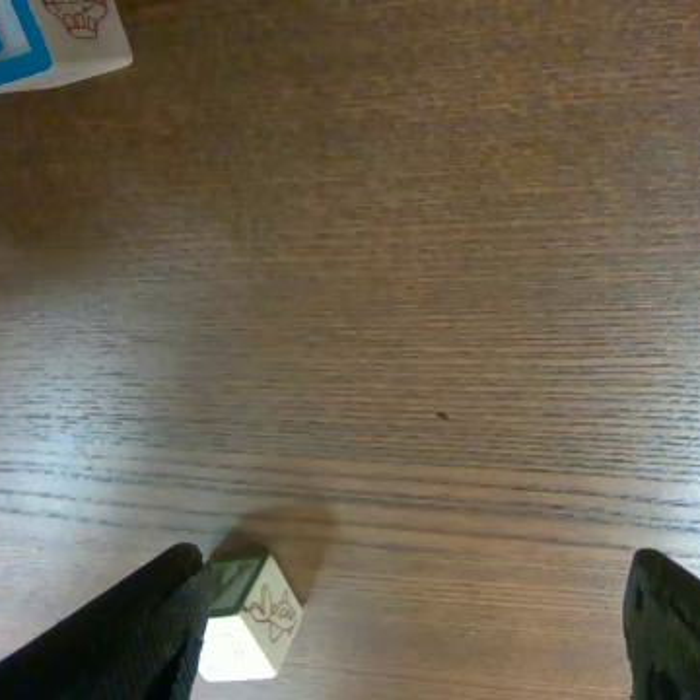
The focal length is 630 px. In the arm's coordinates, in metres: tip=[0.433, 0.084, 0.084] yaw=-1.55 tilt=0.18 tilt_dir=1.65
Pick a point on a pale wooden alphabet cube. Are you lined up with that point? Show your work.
Pale wooden alphabet cube: pixel (4, 45)
Going straight down, the gripper lands at: (471, 337)
Error right in the picture ≈ -0.098 m
Error up in the picture ≈ 0.073 m
Picture right, in the arm's axes = (cos(yaw), sin(yaw)) = (cos(-1.55), sin(-1.55)) = (0.021, -1.000)
Picture up, in the arm's axes = (-sin(yaw), cos(yaw)) = (1.000, 0.021)
Move = error right × picture right + error up × picture up = -0.098 × (0.021, -1.000) + 0.073 × (1.000, 0.021) = (0.071, 0.100) m
New position = tip + move = (0.433, 0.084) + (0.071, 0.100) = (0.504, 0.184) m
Distance to move = √(0.071² + 0.100²) = 0.123 m
Lined up (within 0.02 m)? 0.123 ≥ 0.02, so no
